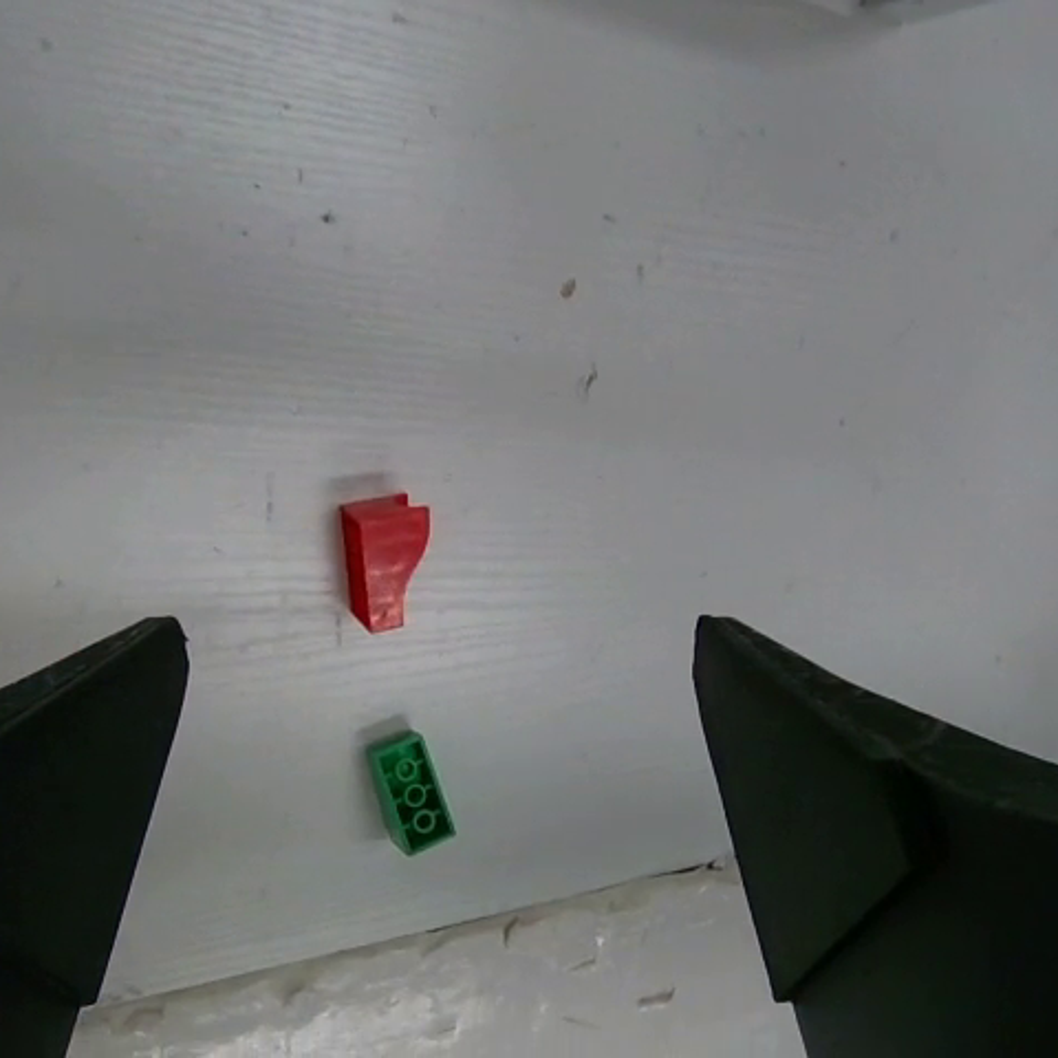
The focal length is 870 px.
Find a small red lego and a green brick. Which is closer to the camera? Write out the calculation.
Small red lego: pixel (384, 530), depth: about 21.9 cm
Green brick: pixel (404, 772), depth: about 25.2 cm
Compare the depths: 21.9 < 25.2
Answer: small red lego
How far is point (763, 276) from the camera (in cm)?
26.9
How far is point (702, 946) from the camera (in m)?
0.346
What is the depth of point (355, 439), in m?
0.224
